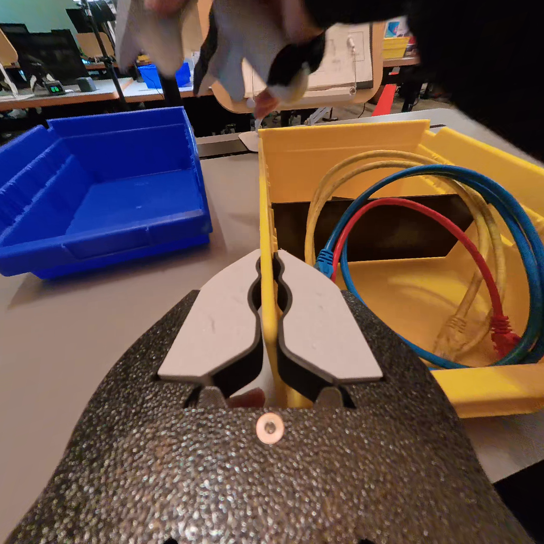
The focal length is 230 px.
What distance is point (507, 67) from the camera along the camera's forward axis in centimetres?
9.4

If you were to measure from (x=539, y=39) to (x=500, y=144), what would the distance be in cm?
61.1

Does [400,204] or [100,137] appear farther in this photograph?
[100,137]

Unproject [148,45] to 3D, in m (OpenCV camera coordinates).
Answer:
(-0.092, -0.168, 0.169)

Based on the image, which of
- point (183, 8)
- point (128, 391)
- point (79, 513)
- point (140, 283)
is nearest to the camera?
point (79, 513)

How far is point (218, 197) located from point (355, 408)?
373 millimetres

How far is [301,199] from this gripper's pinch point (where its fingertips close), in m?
0.217

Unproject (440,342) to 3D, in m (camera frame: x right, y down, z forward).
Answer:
(0.136, 0.057, 0.183)

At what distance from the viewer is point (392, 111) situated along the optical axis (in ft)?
12.249

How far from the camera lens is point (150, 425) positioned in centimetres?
4.9

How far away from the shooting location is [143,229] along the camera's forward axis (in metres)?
0.233

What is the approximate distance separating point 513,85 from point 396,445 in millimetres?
146

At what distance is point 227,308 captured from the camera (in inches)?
3.36

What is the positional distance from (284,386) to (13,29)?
4.137 meters

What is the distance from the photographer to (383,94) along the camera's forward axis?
2.950 meters

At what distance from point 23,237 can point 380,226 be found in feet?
1.228

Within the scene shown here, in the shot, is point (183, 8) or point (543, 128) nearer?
point (543, 128)

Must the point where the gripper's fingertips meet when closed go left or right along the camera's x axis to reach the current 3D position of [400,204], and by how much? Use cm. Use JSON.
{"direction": "right", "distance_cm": 9.7}

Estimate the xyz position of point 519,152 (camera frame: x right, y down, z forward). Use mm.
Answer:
(500, -242, 461)

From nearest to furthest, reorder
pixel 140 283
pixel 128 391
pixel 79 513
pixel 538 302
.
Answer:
pixel 79 513, pixel 128 391, pixel 538 302, pixel 140 283

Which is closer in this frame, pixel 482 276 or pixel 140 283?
pixel 482 276

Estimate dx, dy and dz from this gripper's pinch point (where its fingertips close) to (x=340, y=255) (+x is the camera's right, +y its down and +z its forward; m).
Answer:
(0.052, -0.002, 0.029)

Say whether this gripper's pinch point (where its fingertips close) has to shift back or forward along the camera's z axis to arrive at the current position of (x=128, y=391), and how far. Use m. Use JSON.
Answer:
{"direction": "back", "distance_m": 0.084}

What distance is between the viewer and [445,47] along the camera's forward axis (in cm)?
10.3

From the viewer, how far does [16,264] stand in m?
0.216

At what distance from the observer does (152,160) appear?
0.437m

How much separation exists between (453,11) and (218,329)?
6.24 inches
